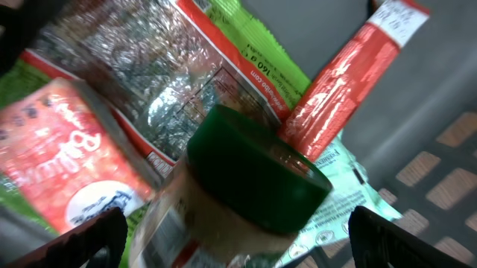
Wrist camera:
If a waterline drawn on the image rose steadily from its bottom edge, which of the barcode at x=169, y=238 or the green lid would it reach last? Return JSON. -> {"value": "the green lid"}
If the image were flipped left-to-right, on which side of the green packet at x=242, y=28 would the barcode be, left or right? Return JSON. -> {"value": "right"}
If a banner gradually covered the image from the top down, which of the green lid or the barcode would be hidden first? Return JSON. -> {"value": "the green lid"}
Suppose someone stood far beyond both objects, looking straight back toward the camera. Which would be farther from them, the green packet at x=242, y=28 or the barcode? Return JSON. -> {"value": "the barcode"}
If I stand where the camera is, which way do I move my hand to go from the green lid to the barcode, left or right? Return JSON. -> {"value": "left"}
